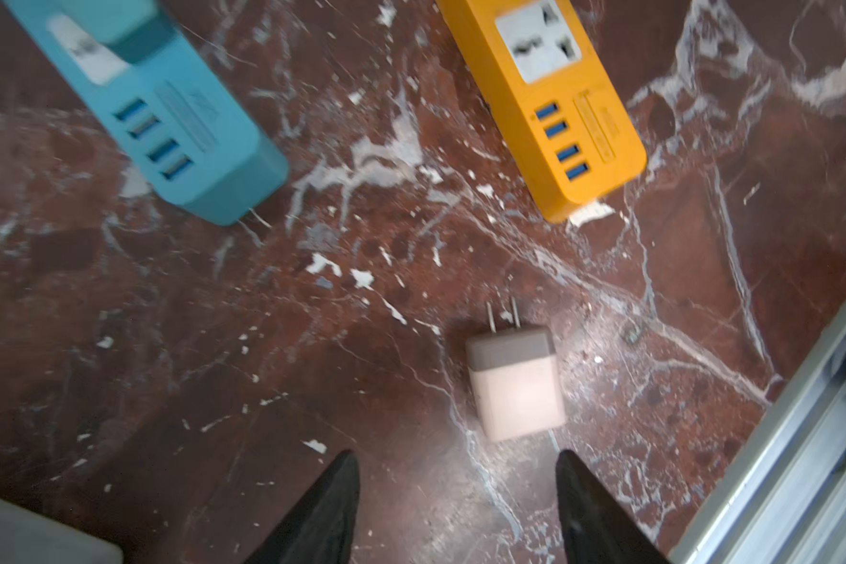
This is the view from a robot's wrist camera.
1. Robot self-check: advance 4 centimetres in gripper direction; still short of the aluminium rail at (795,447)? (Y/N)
Y
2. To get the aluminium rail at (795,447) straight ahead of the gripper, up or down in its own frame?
In the gripper's own frame, the vertical direction toward the aluminium rail at (795,447) is down.
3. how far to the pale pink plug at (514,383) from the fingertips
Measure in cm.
About 6.2 centimetres from the pale pink plug at (514,383).
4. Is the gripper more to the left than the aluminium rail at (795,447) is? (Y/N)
Y
